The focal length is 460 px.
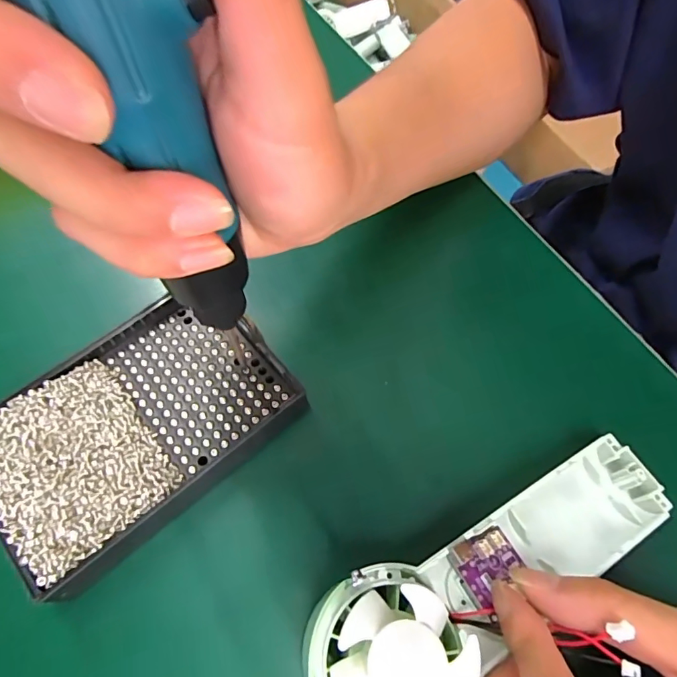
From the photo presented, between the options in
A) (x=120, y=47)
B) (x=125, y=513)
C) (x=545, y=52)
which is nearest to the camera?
(x=120, y=47)

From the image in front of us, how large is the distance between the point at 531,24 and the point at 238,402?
265 mm

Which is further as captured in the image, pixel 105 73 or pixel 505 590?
pixel 505 590

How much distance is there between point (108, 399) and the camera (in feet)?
0.715

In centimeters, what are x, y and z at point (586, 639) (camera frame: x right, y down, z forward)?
(8.5, 10.4, 14.9)

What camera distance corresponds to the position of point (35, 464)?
197 millimetres

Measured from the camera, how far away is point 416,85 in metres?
0.227

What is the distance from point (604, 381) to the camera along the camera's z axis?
0.766ft

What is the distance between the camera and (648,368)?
0.788 feet

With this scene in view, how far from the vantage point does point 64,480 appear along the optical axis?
0.195m

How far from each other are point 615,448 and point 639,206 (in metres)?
0.183

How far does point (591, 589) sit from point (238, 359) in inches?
7.02

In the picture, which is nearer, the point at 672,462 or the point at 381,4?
the point at 672,462

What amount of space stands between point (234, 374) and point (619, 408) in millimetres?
194

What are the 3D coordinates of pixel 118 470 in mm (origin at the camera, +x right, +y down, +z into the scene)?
(-97, 59, 200)

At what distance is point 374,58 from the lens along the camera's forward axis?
92.1cm

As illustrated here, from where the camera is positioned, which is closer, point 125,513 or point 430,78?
point 125,513

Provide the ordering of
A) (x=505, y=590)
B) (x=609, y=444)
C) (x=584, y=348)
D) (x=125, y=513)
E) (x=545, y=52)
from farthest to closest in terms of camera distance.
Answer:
(x=545, y=52) → (x=584, y=348) → (x=609, y=444) → (x=125, y=513) → (x=505, y=590)

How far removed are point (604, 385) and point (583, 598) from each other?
0.380 feet

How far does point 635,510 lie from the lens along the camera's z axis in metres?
0.202

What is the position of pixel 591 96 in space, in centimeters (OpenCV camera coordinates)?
(14.8, -13.9, 27.7)

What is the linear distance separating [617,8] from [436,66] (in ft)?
0.298

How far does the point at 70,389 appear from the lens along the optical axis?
218 mm
